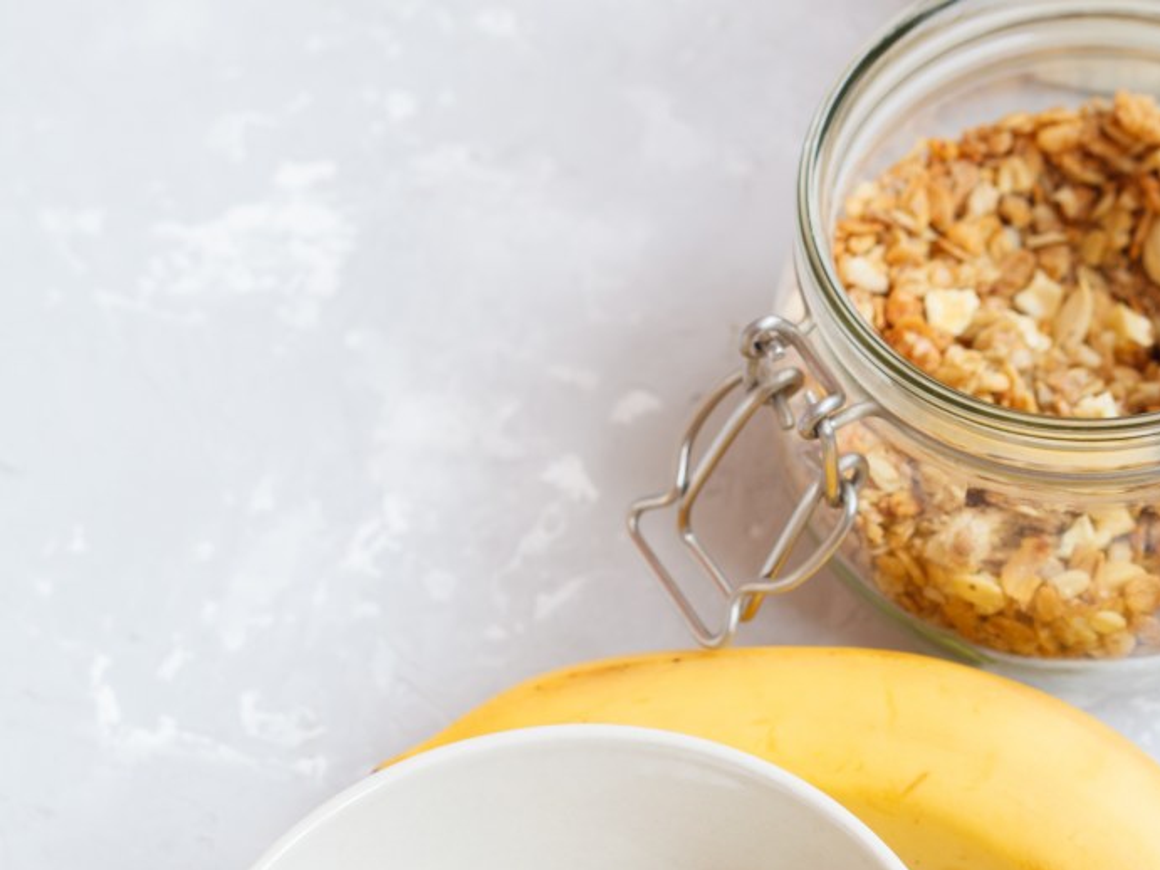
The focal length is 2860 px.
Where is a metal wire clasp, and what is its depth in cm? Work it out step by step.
Pixel: (789, 410)
Edge pixels: (704, 644), (806, 338)
Span in pixels = √((806 - 704)² + (644 - 338)²) = 323 px
Real span ≈ 5.9 cm
Distance = focal length · real span / span in pixels = 2860 · 5.9 / 323 = 52.2 cm
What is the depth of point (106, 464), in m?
0.578
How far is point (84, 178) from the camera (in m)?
0.606
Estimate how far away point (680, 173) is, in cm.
60.7
